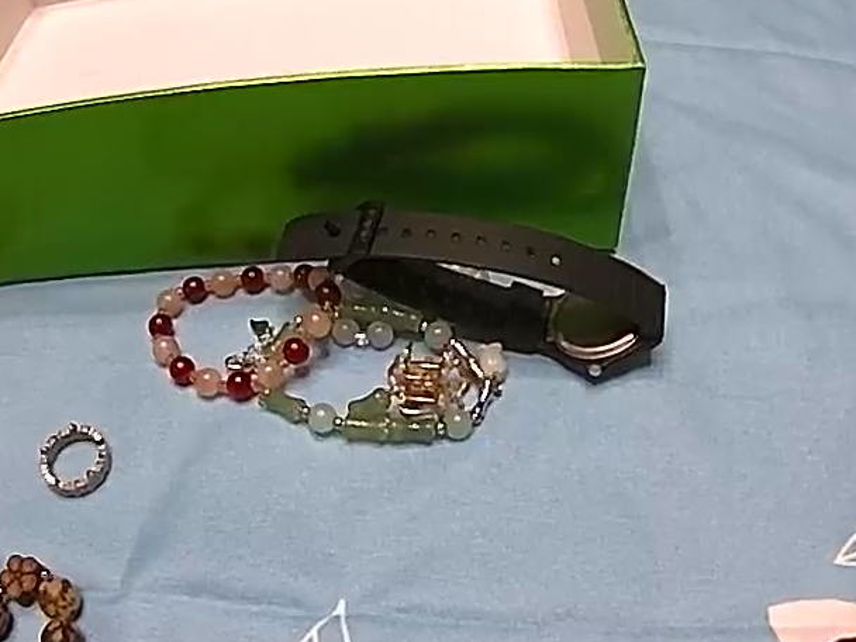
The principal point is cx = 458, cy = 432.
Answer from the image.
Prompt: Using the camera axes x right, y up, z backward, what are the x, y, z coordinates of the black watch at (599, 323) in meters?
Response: (0.044, 0.024, -0.248)

